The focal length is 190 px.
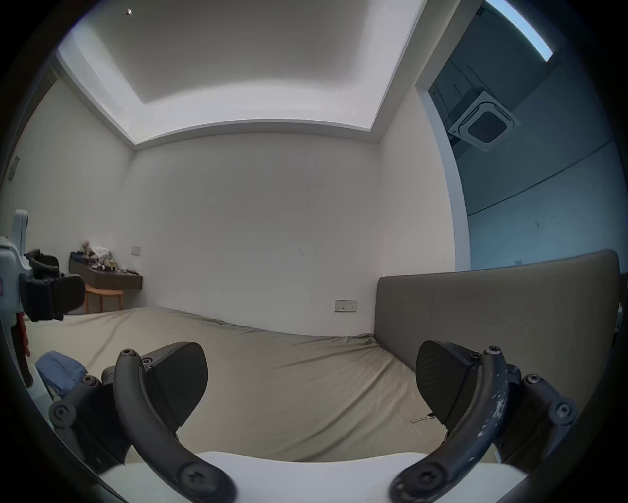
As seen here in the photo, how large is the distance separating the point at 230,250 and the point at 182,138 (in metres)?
1.618

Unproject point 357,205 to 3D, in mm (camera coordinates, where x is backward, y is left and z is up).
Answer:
(-1565, -383, 404)

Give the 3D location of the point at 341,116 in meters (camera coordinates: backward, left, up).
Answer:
(-1.608, -0.285, 1.422)

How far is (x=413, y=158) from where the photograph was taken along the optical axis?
3.379 feet

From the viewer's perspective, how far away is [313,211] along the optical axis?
1.537 metres

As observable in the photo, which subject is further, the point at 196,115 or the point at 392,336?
the point at 196,115

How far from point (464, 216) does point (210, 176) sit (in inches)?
80.09

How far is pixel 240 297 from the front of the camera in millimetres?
1399

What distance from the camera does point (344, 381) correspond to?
0.680 meters

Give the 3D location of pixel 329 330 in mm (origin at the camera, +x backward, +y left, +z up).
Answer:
(-1396, -122, -629)

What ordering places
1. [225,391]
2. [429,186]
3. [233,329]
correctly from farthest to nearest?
1. [233,329]
2. [429,186]
3. [225,391]

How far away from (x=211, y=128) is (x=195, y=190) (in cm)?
73.4

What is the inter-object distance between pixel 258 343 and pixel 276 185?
1.279 m

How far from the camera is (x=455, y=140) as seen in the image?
2664 millimetres

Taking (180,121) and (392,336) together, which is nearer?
(392,336)

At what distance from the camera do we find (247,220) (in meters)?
1.498

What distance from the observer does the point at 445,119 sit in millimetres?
2426

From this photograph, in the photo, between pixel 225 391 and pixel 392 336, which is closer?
pixel 225 391

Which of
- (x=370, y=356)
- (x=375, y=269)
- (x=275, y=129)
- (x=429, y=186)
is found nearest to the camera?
(x=429, y=186)

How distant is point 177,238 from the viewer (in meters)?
1.439

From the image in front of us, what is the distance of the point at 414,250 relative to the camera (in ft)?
3.343

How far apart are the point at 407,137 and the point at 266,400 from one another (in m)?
1.705

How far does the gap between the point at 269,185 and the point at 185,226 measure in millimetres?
884
